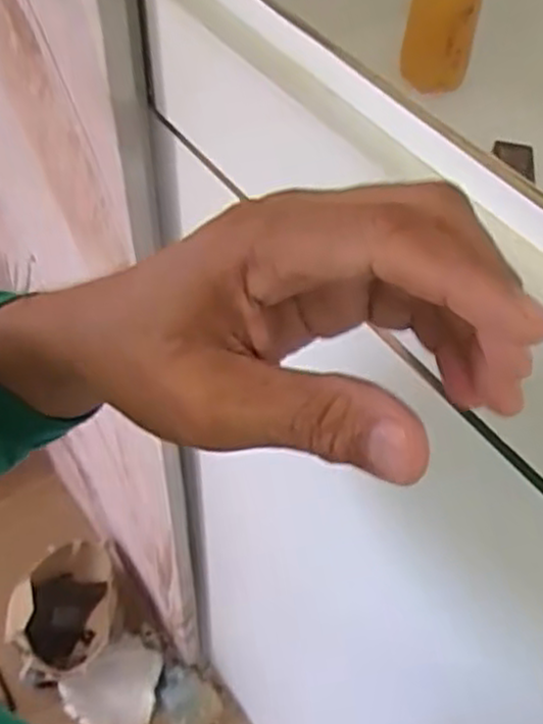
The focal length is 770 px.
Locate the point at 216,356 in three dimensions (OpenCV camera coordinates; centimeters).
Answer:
(-1.6, -0.2, 23.3)

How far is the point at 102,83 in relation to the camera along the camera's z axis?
566mm

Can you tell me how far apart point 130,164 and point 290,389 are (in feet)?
1.46

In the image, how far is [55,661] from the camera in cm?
144.5

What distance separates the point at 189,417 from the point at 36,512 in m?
1.50

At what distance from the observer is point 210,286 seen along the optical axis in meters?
0.23

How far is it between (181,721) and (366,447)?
1.35 meters

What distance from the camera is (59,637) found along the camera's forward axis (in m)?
1.49

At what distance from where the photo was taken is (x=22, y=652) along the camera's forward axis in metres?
1.42

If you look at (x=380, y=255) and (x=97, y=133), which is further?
(x=97, y=133)

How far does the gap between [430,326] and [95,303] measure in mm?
115

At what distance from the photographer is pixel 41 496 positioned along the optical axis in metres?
1.65

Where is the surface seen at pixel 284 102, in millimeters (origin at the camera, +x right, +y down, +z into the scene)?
(7, -144, 417)

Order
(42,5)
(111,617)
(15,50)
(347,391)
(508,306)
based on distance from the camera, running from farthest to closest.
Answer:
(111,617) > (15,50) > (42,5) > (347,391) > (508,306)

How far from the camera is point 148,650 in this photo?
150.2 cm

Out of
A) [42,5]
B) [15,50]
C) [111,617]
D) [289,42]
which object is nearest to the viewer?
[289,42]

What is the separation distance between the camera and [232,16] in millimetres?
450

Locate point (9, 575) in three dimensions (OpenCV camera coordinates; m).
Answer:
(-0.509, 0.415, 1.614)

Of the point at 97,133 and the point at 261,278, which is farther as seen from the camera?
the point at 97,133

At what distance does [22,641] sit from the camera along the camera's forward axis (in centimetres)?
144.4

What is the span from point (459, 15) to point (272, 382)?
0.38 meters

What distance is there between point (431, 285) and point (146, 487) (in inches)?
35.73

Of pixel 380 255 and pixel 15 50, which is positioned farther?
pixel 15 50
